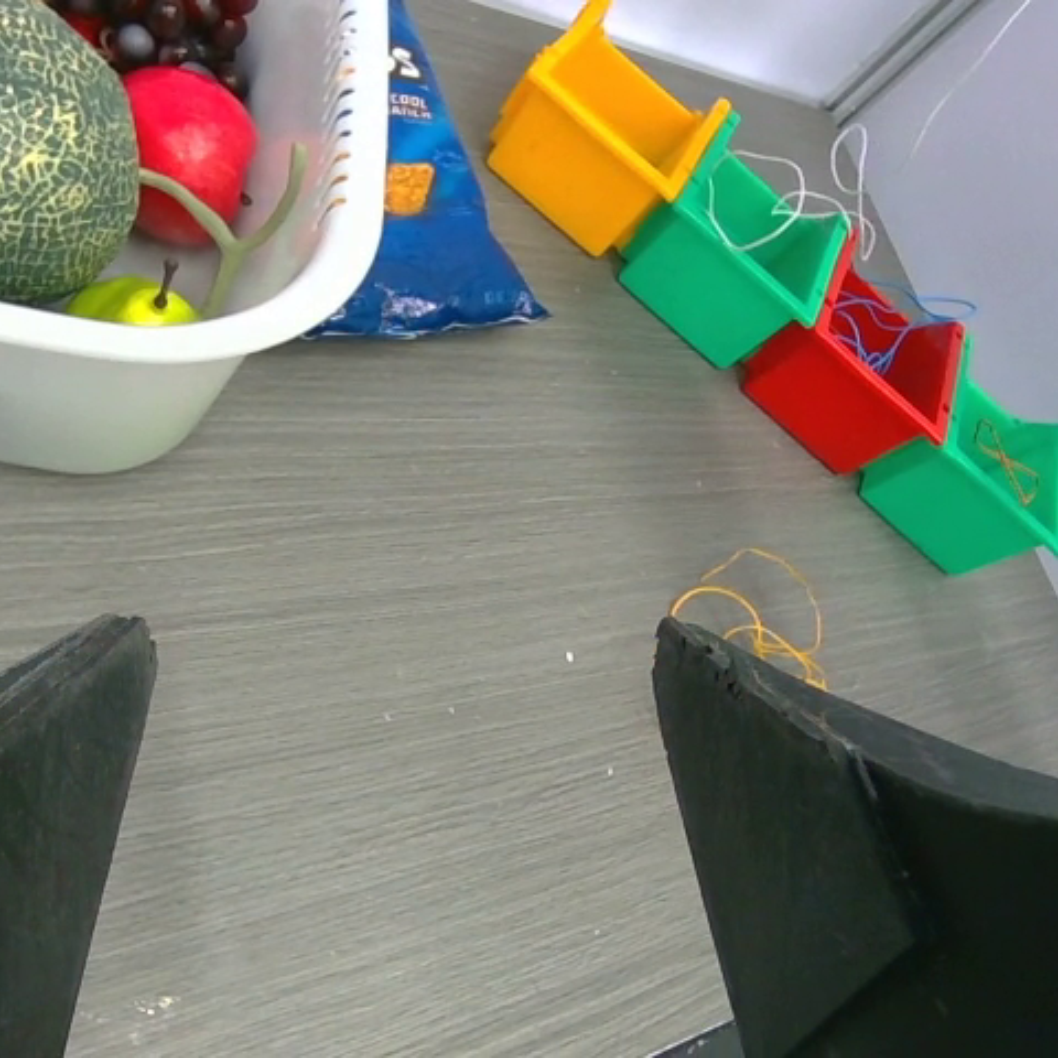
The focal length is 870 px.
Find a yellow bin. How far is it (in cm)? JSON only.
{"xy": [598, 144], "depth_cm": 53.0}
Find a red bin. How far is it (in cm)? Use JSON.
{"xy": [851, 413], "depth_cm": 58.6}
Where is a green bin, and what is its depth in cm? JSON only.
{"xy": [951, 497], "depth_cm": 59.7}
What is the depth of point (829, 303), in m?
0.57
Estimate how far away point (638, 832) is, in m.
0.44
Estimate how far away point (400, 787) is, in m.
0.39
